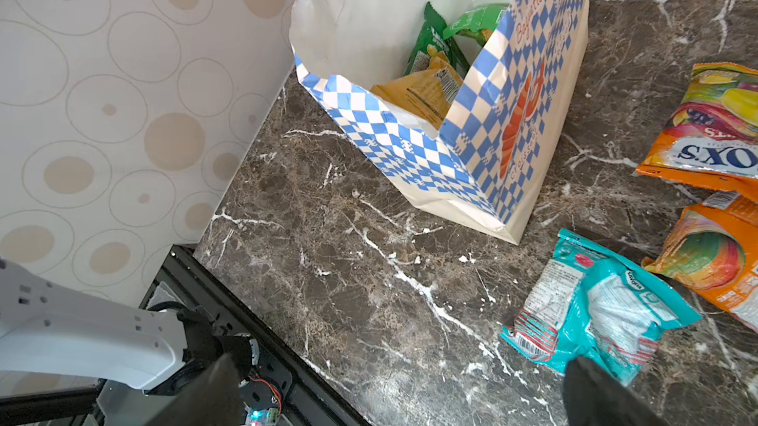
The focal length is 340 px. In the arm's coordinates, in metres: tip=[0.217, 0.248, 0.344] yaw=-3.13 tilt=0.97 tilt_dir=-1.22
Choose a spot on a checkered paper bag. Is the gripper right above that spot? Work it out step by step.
Checkered paper bag: pixel (471, 175)
Where the gripper would land: (536, 360)
Offset right in the picture: about -0.008 m
Offset up in the picture: about 0.115 m
Picture right, in the arm's axes = (cos(yaw), sin(yaw)) = (cos(-3.13), sin(-3.13)) = (-1.000, -0.012)
Picture up, in the arm's axes = (-sin(yaw), cos(yaw)) = (0.012, -1.000)
Move = offset right * picture right + offset up * picture up = -0.008 * (-1.000, -0.012) + 0.115 * (0.012, -1.000) = (0.009, -0.115) m
Goal = tip + move = (0.217, 0.248) + (0.009, -0.115) = (0.226, 0.133) m
Length of the move = sqrt(0.009^2 + (-0.115)^2) = 0.115 m
Lined up (within 0.02 m)? 0.115 >= 0.02, so no
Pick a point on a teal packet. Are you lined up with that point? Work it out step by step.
Teal packet: pixel (600, 309)
Where the gripper would land: (536, 360)
Offset right in the picture: about 0.065 m
Offset up in the picture: about 0.042 m
Picture right, in the arm's axes = (cos(yaw), sin(yaw)) = (cos(-3.13), sin(-3.13)) = (-1.000, -0.012)
Picture up, in the arm's axes = (-sin(yaw), cos(yaw)) = (0.012, -1.000)
Move = offset right * picture right + offset up * picture up = 0.065 * (-1.000, -0.012) + 0.042 * (0.012, -1.000) = (-0.064, -0.043) m
Goal = tip + move = (0.217, 0.248) + (-0.064, -0.043) = (0.153, 0.205) m
Length of the move = sqrt((-0.064)^2 + (-0.043)^2) = 0.077 m
Lined up (within 0.02 m)? 0.077 >= 0.02, so no
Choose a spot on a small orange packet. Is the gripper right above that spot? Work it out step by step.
Small orange packet: pixel (751, 125)
Where the gripper would land: (536, 360)
Offset right in the picture: about 0.223 m
Offset up in the picture: about 0.192 m
Picture right, in the arm's axes = (cos(yaw), sin(yaw)) = (cos(-3.13), sin(-3.13)) = (-1.000, -0.012)
Picture up, in the arm's axes = (-sin(yaw), cos(yaw)) = (0.012, -1.000)
Move = offset right * picture right + offset up * picture up = 0.223 * (-1.000, -0.012) + 0.192 * (0.012, -1.000) = (-0.221, -0.195) m
Goal = tip + move = (0.217, 0.248) + (-0.221, -0.195) = (-0.004, 0.053) m
Length of the move = sqrt((-0.221)^2 + (-0.195)^2) = 0.295 m
Lined up (within 0.02 m)? 0.295 >= 0.02, so no
